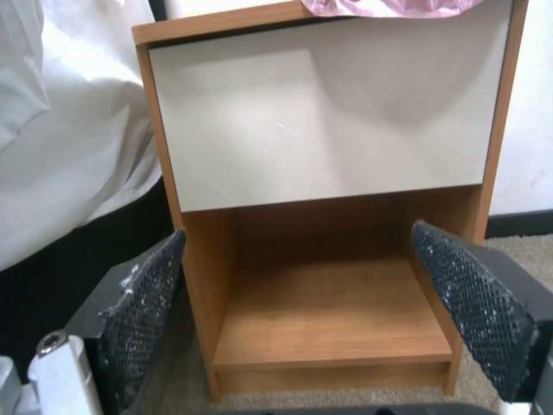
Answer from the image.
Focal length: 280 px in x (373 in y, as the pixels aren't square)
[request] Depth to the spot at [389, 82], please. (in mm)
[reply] 304
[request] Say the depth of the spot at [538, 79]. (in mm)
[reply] 598
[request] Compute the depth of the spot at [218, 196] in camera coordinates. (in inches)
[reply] 14.3
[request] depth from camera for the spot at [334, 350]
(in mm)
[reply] 456
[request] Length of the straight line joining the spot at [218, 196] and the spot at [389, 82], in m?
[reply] 0.225
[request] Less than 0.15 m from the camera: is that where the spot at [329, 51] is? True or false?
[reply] False.
